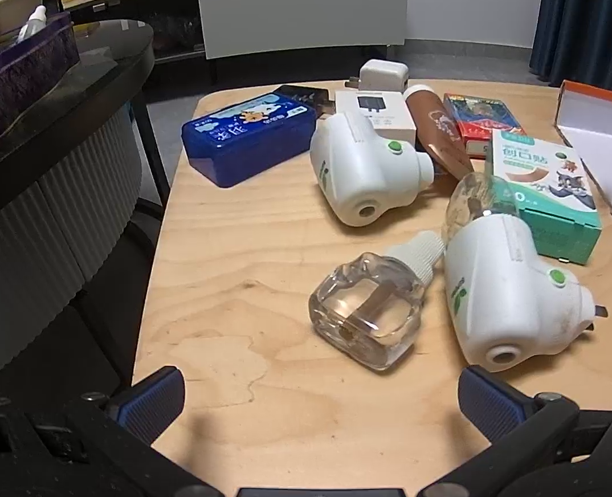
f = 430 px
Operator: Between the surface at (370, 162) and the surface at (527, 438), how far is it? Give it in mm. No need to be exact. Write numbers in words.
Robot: One hundred fifty-six millimetres
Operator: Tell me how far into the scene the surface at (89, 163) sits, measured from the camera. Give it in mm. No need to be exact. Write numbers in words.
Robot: Four hundred five millimetres
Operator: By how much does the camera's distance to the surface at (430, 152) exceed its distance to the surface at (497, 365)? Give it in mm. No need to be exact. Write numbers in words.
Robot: One hundred nine millimetres
